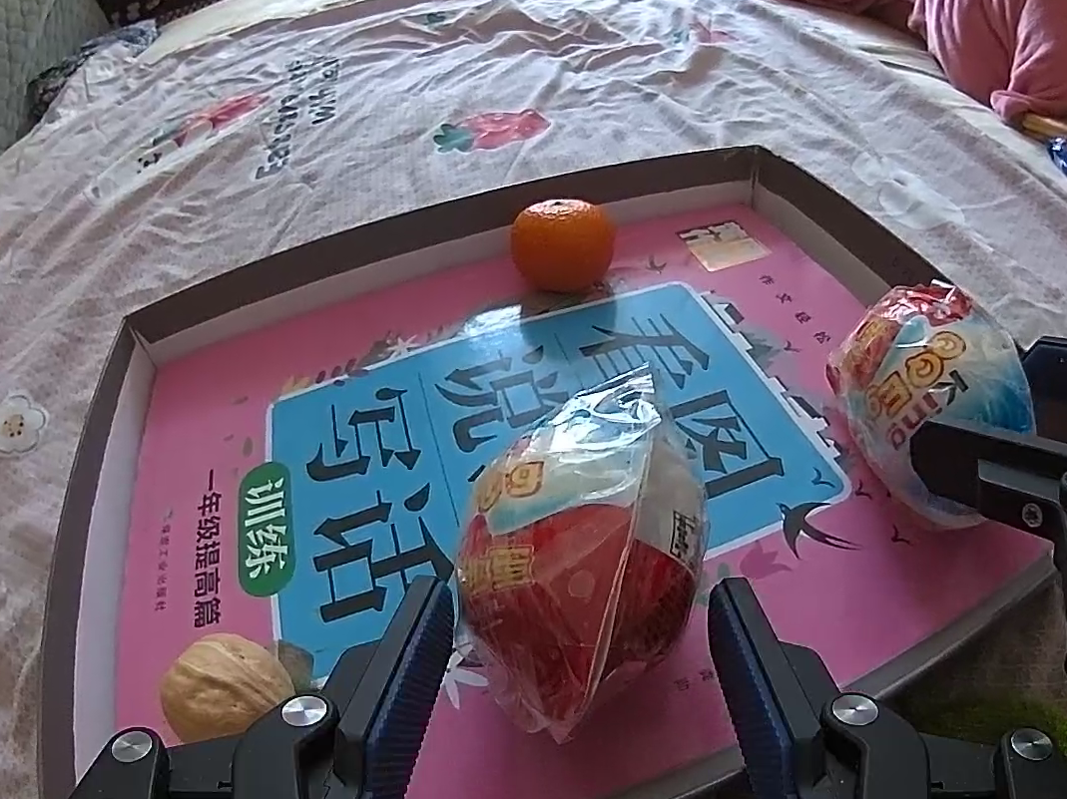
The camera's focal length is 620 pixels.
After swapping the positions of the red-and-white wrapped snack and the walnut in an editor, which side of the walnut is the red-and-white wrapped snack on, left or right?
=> left
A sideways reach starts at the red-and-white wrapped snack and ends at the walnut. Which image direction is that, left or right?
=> left
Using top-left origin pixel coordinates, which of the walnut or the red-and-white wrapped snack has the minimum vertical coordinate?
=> the red-and-white wrapped snack
